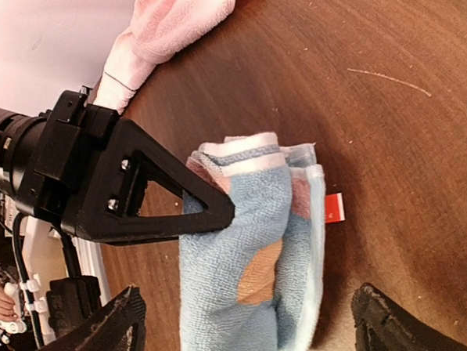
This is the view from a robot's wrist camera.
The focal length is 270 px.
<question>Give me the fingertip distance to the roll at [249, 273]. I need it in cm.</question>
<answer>2.6 centimeters</answer>
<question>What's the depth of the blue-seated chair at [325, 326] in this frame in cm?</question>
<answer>I can't spot any blue-seated chair.</answer>
